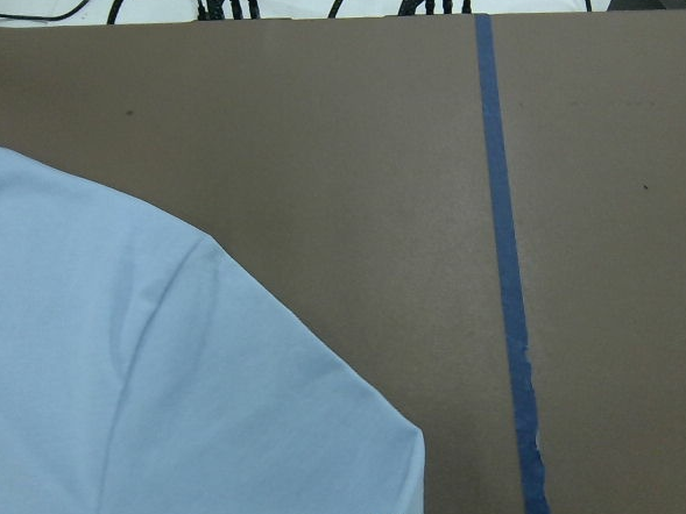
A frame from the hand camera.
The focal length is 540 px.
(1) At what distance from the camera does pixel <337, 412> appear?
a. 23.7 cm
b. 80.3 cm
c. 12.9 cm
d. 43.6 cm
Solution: a
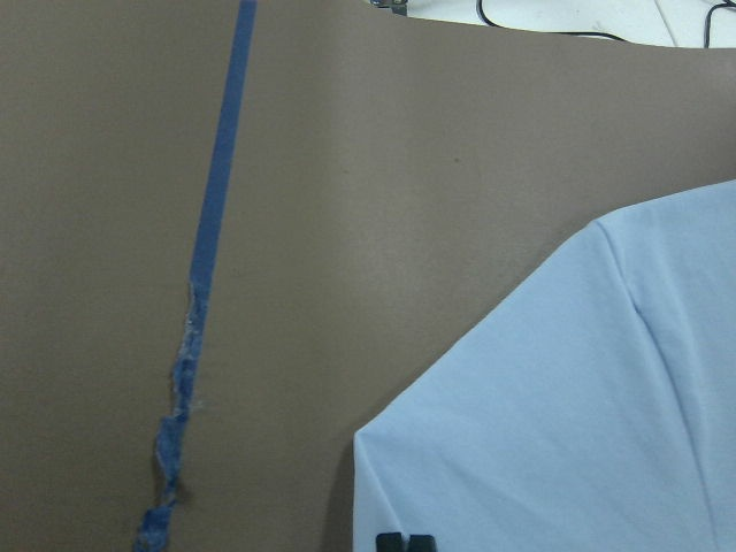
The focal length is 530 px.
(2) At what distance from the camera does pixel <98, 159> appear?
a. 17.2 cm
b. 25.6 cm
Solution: b
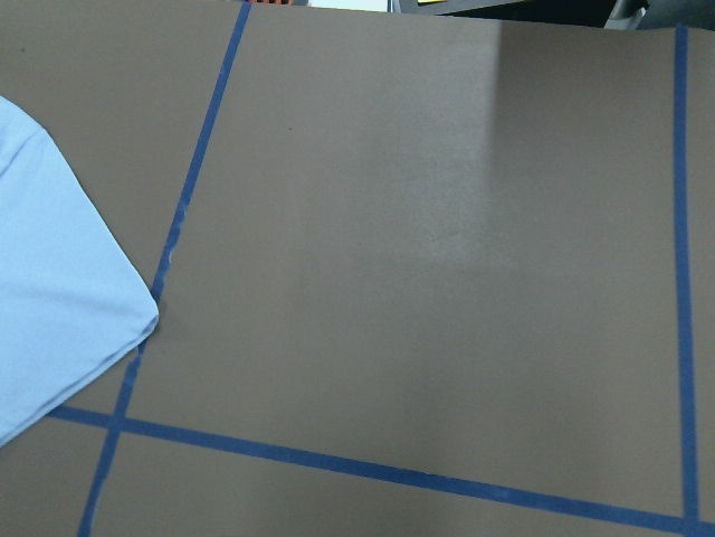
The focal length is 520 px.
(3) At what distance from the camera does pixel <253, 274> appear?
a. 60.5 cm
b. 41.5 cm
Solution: b
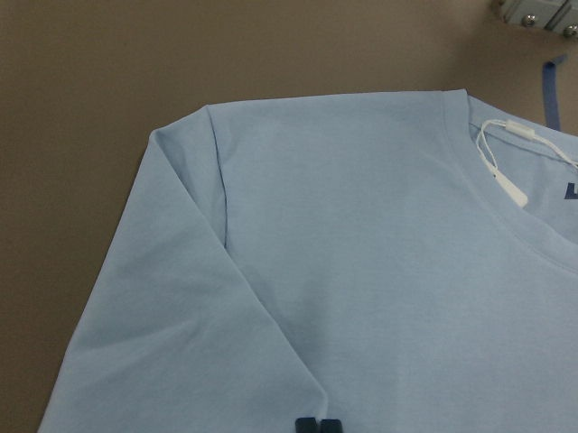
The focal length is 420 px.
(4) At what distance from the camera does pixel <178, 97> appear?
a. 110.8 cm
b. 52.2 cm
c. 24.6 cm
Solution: c
